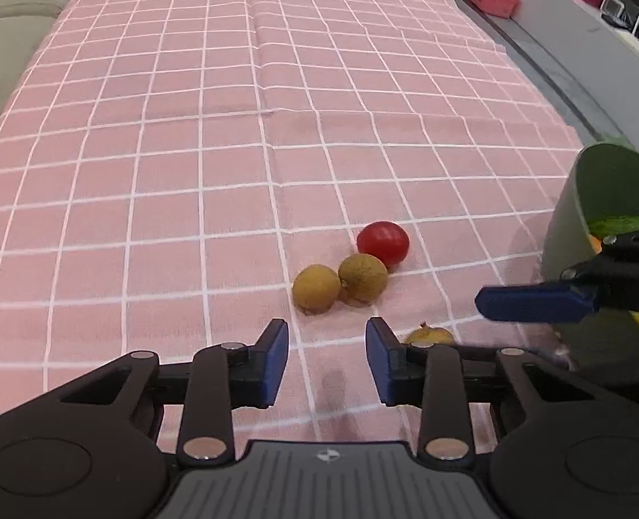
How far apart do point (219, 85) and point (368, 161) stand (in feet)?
0.472

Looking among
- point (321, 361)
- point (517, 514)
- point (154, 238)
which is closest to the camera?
point (517, 514)

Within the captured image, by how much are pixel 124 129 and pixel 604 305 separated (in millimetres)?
320

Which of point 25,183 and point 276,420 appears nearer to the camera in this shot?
point 276,420

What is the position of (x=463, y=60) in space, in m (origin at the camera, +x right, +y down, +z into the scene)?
(0.168, -0.230, 0.422)

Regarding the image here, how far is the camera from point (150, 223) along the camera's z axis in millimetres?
238

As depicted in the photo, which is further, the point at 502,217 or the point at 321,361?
the point at 502,217

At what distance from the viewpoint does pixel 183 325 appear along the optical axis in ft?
0.678

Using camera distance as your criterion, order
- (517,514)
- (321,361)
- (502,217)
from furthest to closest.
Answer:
1. (502,217)
2. (321,361)
3. (517,514)

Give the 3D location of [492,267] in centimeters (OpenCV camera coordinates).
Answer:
(11.5, 0.7, 25.9)

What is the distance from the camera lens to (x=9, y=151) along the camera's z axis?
25.1 centimetres

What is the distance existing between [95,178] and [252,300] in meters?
0.142

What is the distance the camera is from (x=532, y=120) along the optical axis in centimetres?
37.4

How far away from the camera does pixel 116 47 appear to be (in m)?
0.341

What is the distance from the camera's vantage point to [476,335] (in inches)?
9.06

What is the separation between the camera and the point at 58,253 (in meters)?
0.215

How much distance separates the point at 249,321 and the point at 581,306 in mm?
159

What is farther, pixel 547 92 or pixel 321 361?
pixel 547 92

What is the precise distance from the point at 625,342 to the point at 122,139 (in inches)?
13.56

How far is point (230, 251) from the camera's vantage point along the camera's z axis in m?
0.236

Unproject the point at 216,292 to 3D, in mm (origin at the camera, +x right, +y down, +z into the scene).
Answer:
(-56, 18, 220)

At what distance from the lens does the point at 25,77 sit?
0.303 metres

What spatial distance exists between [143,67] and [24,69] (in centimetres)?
17.2
